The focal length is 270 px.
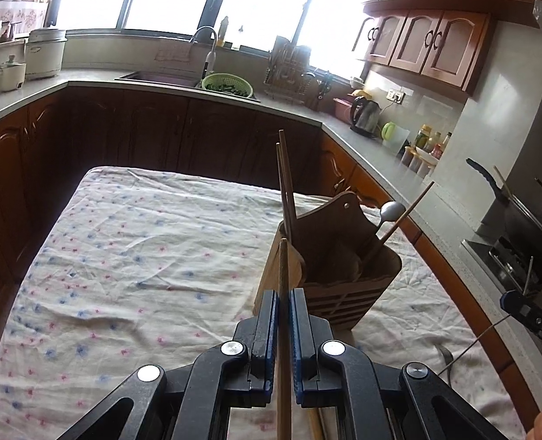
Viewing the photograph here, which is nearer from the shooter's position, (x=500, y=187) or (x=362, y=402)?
(x=362, y=402)

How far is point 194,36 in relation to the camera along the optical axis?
1443mm

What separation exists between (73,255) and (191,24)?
6.480ft

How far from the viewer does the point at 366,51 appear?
1.50 m

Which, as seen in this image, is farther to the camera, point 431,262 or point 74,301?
point 431,262

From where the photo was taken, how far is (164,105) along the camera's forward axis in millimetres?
1211

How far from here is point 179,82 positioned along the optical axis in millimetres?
1438

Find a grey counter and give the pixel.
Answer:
(337,123)

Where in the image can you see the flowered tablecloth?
(140, 255)

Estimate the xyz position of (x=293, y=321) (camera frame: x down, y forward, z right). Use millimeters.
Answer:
(39, 98, 8)

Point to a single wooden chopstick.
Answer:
(283, 399)

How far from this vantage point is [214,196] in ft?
1.81

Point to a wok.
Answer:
(529, 230)

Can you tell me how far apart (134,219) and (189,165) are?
1.08 m

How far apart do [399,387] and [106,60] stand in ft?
7.09

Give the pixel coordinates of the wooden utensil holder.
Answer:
(337, 285)

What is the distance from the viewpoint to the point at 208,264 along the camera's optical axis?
0.39 m

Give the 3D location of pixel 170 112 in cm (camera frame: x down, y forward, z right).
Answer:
(-54.7, 124.3, -51.4)

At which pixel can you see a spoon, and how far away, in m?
(393, 211), 0.332 m

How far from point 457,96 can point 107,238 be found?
145.9 centimetres

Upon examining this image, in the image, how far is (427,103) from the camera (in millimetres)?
1330

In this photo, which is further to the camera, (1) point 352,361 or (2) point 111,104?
(2) point 111,104

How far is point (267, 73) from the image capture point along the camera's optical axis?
157.3cm
